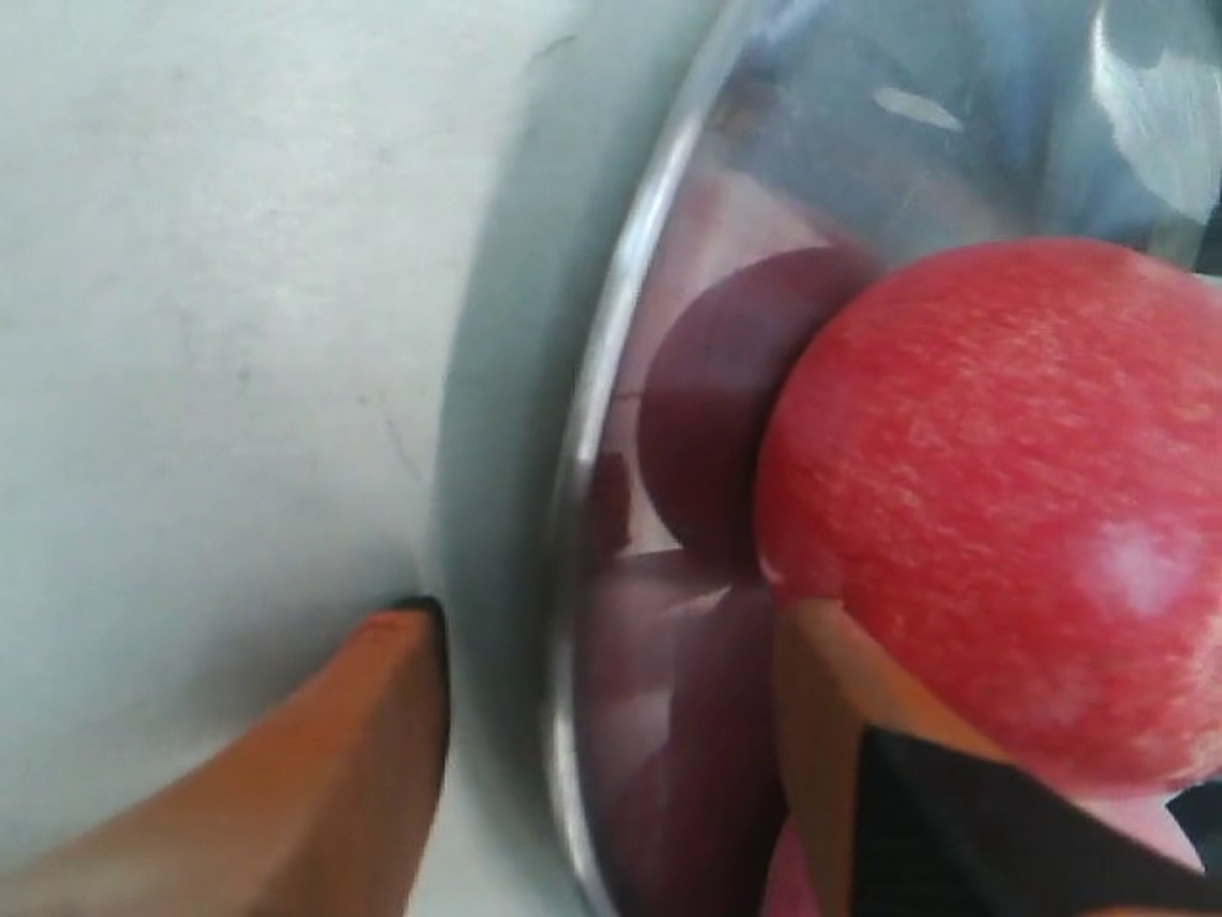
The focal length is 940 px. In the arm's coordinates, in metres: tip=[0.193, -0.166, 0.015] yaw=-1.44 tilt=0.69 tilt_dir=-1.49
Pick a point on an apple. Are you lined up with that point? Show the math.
Apple: at (993, 497)
Spot straight below the gripper: (563, 623)
Error right in the image ≈ 0.038 m
Error up in the image ≈ 0.021 m
Image right, in the arm's axes = (cos(yaw), sin(yaw)) = (cos(-1.44), sin(-1.44)) = (0.130, -0.991)
Image up, in the arm's axes = (-sin(yaw), cos(yaw)) = (0.991, 0.130)
Move = error right × image right + error up × image up = 0.038 × (0.130, -0.991) + 0.021 × (0.991, 0.130) = (0.026, -0.035) m
New position = tip + move = (0.193, -0.166) + (0.026, -0.035) = (0.219, -0.201) m
Distance to move = √(0.026² + (-0.035)²) = 0.044 m
Lined up (within 0.02 m)? 0.044 ≥ 0.02, so no
